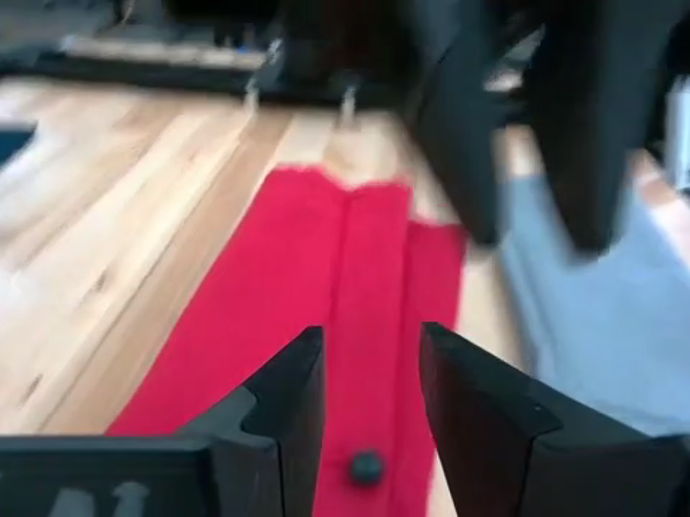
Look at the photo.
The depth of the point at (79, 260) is 292mm.
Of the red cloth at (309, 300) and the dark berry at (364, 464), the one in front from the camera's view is the dark berry.
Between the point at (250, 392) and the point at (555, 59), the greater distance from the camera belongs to the point at (555, 59).
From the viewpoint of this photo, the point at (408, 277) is 294mm away.
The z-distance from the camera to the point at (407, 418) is 214mm.
